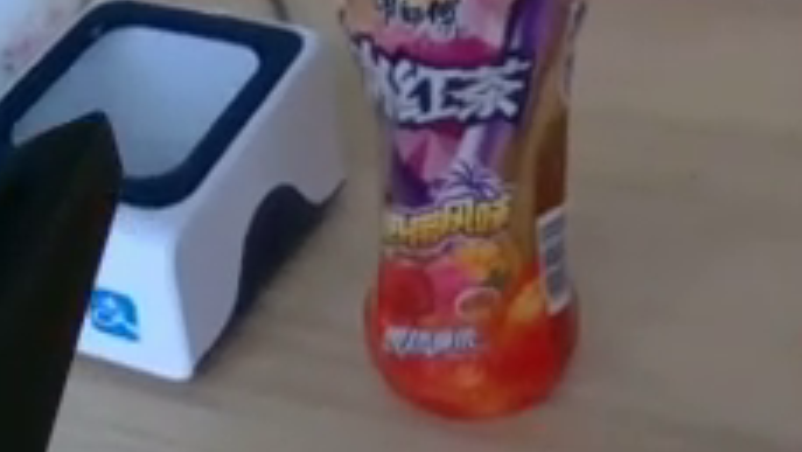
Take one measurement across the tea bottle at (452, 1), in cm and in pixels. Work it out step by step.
Real size ≈ 5.4 cm
Edge pixels: (344, 1), (579, 1)
Size in pixels = 579 − 344 = 235 px
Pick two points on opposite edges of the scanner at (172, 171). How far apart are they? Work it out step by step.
Real size ≈ 10.5 cm
Edge pixels: (39, 62), (283, 262)
Size in pixels = √((283 − 39)² + (262 − 62)²) = 315 px
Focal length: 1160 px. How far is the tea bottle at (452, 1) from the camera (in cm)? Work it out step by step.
Distance = focal length × real size ÷ size in pixels = 1160 × 5.4 ÷ 235 = 26.7 cm
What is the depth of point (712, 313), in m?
0.382
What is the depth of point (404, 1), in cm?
25.5
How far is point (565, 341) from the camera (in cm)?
34.2
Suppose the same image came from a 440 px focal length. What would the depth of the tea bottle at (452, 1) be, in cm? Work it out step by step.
Distance = focal length × real size ÷ size in pixels = 440 × 5.4 ÷ 235 = 10.1 cm
